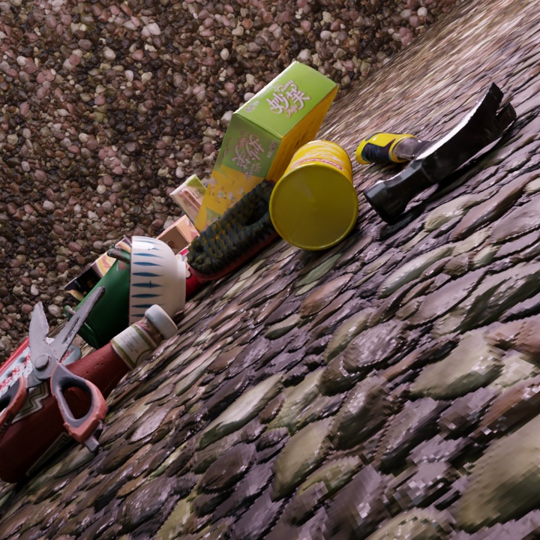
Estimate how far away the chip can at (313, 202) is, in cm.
65.1
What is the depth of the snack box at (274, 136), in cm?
89.7
